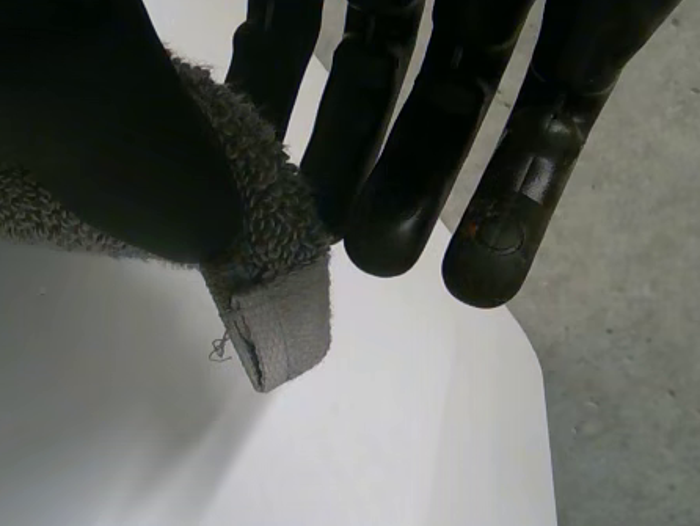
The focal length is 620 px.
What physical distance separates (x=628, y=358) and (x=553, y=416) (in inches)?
3.91

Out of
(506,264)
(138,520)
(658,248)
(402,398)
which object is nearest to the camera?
(506,264)

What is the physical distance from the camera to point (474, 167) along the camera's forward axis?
59.9cm

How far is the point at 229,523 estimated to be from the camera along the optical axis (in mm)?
183

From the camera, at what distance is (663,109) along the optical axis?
548mm

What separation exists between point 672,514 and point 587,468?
0.094 metres

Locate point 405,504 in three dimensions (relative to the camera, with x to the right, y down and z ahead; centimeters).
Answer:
(2.5, 10.8, 27.3)

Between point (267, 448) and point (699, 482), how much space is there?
597mm

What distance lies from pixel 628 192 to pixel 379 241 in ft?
1.696

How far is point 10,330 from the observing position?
0.156 metres

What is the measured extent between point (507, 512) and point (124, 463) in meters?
0.267

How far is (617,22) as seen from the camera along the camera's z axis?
0.104m

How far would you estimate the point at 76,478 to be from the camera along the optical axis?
0.491ft

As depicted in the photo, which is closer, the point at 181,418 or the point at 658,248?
the point at 181,418

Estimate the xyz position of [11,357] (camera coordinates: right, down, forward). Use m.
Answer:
(-0.088, 0.024, 0.153)

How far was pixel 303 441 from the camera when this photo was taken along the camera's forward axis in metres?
0.236

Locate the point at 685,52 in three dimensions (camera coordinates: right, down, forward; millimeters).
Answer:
(270, -170, 530)

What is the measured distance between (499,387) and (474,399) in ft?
0.213

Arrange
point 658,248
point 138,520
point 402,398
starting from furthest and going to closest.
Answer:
point 658,248 > point 402,398 > point 138,520

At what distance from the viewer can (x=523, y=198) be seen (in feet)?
0.377

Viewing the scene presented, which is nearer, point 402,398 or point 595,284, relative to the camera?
point 402,398

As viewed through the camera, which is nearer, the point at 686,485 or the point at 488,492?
the point at 488,492

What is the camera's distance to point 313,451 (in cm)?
23.7
